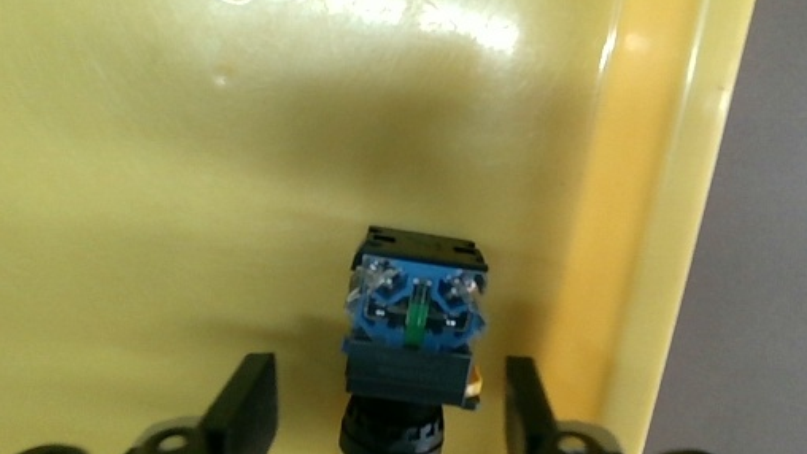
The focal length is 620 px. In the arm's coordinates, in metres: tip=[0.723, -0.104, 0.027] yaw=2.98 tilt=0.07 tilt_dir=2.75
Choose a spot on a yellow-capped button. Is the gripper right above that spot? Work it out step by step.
Yellow-capped button: pixel (412, 337)
Where the gripper would land: (393, 388)
Gap right in the picture ≈ 0.006 m
Gap up in the picture ≈ 0.015 m
Picture right, in the arm's axes = (cos(yaw), sin(yaw)) = (cos(2.98), sin(2.98)) = (-0.987, 0.161)
Picture up, in the arm's axes = (-sin(yaw), cos(yaw)) = (-0.161, -0.987)
Move = gap right × picture right + gap up × picture up = 0.006 × (-0.987, 0.161) + 0.015 × (-0.161, -0.987) = (-0.008, -0.014) m
Target = tip + move = (0.723, -0.104) + (-0.008, -0.014) = (0.715, -0.118) m
Length of the move = √((-0.008)² + (-0.014)²) = 0.016 m
Lined up (within 0.02 m)? 0.016 < 0.02, so yes
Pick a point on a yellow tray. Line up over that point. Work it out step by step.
Yellow tray: pixel (242, 100)
Where the gripper would land: (393, 388)
Gap right in the picture ≈ -0.041 m
Gap up in the picture ≈ 0.076 m
Picture right, in the arm's axes = (cos(yaw), sin(yaw)) = (cos(2.98), sin(2.98)) = (-0.987, 0.161)
Picture up, in the arm's axes = (-sin(yaw), cos(yaw)) = (-0.161, -0.987)
Move = gap right × picture right + gap up × picture up = -0.041 × (-0.987, 0.161) + 0.076 × (-0.161, -0.987) = (0.028, -0.082) m
Target = tip + move = (0.723, -0.104) + (0.028, -0.082) = (0.751, -0.186) m
Length of the move = √(0.028² + (-0.082)²) = 0.087 m
Lined up to begin with (within 0.02 m)? 0.087 ≥ 0.02, so no
